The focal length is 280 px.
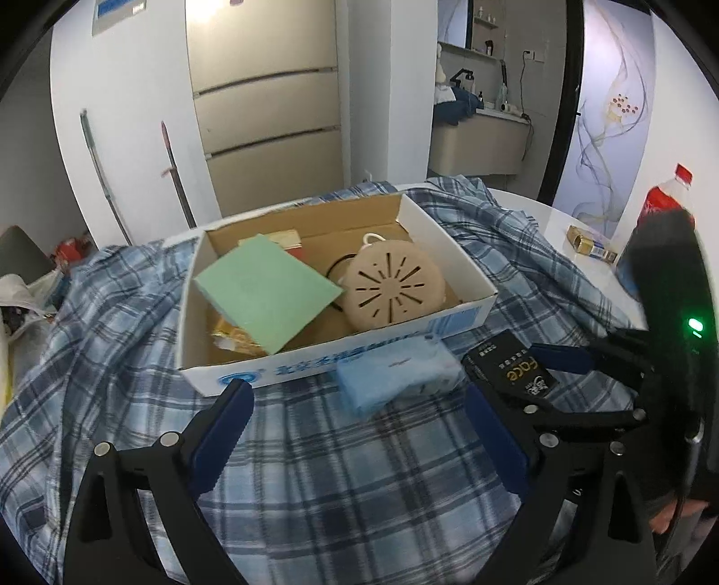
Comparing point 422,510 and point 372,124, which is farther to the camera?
point 372,124

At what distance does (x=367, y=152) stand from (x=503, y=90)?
1.207 metres

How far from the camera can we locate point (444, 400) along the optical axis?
181mm

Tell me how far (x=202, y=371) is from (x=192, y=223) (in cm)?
122.5

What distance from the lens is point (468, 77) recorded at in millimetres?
1149

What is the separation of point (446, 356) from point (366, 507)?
0.354ft

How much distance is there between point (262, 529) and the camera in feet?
0.375

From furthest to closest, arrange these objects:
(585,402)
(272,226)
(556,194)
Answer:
(556,194) → (272,226) → (585,402)

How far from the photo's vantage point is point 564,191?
55.77 inches

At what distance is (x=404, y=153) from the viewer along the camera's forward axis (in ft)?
3.851

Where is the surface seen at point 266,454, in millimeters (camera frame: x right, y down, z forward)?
(-58, 94, 147)

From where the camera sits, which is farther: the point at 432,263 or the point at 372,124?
the point at 372,124

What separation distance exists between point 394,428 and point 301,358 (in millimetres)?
76

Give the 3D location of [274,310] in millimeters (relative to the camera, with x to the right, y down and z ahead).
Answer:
(-56, 4, 176)

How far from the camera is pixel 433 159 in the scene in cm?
132.5

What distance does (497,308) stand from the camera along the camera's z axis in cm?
24.3

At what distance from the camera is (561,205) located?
1.489 meters

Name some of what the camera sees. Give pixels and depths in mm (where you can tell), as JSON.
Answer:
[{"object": "red-capped bottle", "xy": [665, 203]}, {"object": "small gold box", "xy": [589, 243], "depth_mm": 305}, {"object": "green sheet", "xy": [265, 288], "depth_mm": 186}]
